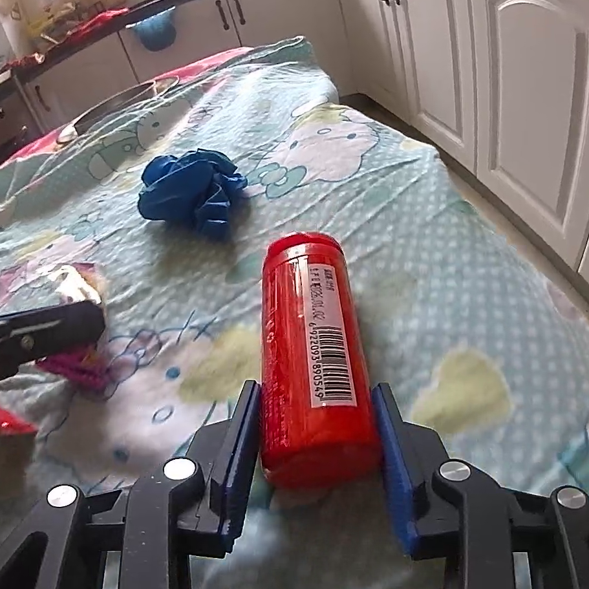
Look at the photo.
I'm about to grab the red bottle. How wide is it?
=> About 0.030 m.
What is the distance between the camera and the red bottle?
=> About 0.110 m.
